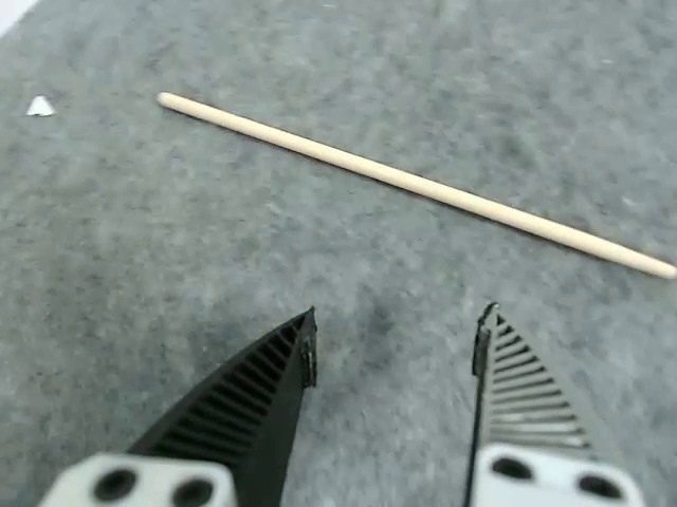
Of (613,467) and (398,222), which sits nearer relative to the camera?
(613,467)

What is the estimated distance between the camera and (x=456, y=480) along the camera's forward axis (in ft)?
0.454

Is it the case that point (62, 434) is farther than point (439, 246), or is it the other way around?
point (62, 434)

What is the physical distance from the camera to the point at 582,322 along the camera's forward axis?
134mm

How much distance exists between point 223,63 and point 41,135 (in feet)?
0.245

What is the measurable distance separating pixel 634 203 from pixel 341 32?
4.06 inches

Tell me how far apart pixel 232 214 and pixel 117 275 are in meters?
0.046

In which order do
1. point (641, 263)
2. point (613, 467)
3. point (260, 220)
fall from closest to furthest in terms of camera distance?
point (613, 467) → point (641, 263) → point (260, 220)

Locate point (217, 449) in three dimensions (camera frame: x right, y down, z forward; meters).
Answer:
(-0.021, 0.035, 0.086)

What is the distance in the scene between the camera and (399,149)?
15.0 centimetres

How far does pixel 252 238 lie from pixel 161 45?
77mm

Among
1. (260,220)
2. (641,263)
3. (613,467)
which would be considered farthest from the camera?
(260,220)

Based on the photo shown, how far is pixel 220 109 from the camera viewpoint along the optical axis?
163 mm

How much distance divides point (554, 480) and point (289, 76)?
0.136m

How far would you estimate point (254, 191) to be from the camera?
0.519 ft

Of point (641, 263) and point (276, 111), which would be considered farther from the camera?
point (276, 111)

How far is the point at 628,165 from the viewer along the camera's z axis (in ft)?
0.444

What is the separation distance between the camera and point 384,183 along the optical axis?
0.492 ft

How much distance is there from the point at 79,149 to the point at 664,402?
0.202 metres

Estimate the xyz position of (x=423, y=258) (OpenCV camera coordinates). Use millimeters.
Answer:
(26, 2, 145)

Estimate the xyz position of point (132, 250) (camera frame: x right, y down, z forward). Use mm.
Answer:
(-71, -1, 166)

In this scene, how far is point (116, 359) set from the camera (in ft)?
0.537

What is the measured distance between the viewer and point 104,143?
0.171 meters
